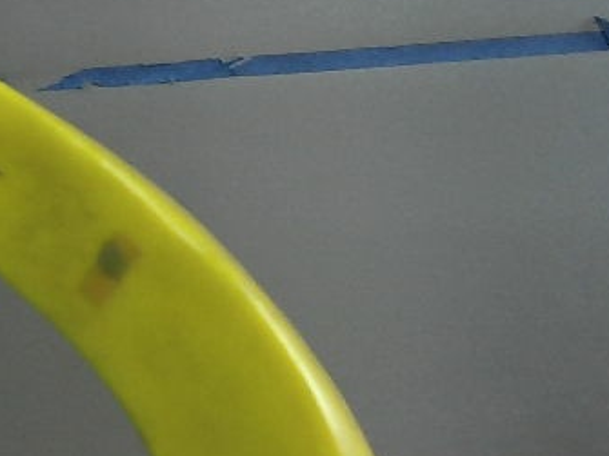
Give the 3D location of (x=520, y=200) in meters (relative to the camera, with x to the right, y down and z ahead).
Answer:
(0.093, -0.012, 0.380)

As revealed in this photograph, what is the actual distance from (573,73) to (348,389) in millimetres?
177

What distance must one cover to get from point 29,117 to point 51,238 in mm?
21

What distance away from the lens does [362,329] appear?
0.361 metres

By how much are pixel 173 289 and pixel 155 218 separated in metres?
0.012

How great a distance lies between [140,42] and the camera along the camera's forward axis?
377 millimetres

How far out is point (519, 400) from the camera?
362 millimetres

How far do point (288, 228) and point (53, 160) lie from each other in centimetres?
23.7

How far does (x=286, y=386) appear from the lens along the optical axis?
0.419 feet

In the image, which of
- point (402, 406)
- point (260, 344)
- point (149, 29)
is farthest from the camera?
point (149, 29)

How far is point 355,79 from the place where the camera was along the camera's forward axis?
0.385 m

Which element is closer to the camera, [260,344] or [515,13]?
[260,344]

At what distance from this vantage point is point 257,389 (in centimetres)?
12.7

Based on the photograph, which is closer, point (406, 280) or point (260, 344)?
point (260, 344)

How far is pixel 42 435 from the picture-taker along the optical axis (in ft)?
1.104

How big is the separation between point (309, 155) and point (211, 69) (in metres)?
0.060

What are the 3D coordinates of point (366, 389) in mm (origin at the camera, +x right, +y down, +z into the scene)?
(25, 66, 356)

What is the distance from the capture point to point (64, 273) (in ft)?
0.427

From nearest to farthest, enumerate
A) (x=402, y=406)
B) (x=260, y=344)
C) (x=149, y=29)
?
(x=260, y=344) < (x=402, y=406) < (x=149, y=29)

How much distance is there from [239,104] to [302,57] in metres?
0.037

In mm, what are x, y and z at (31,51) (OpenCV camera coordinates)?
(-125, -81, 371)

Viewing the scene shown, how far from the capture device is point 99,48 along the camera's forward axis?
14.75 inches

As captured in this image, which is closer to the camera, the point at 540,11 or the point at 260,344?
the point at 260,344
